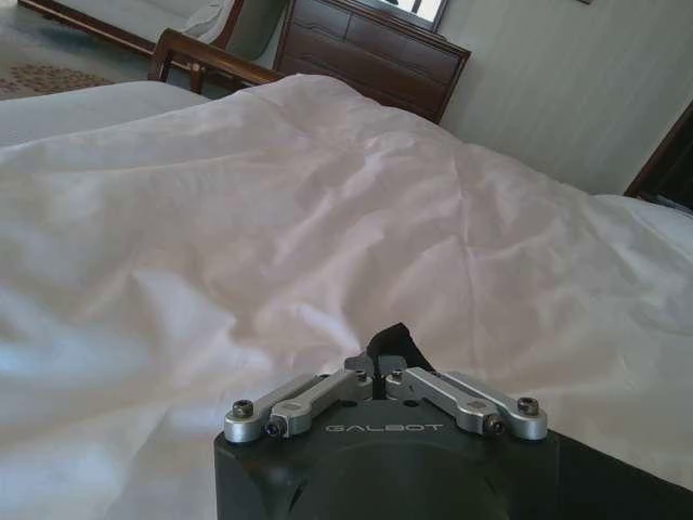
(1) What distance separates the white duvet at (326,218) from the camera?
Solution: Maybe 505 millimeters.
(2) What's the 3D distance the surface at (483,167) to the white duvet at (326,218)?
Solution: It's about 684 millimeters.
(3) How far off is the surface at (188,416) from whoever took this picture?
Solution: 230 millimeters from the camera.
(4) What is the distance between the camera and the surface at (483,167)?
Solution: Around 1056 millimeters.
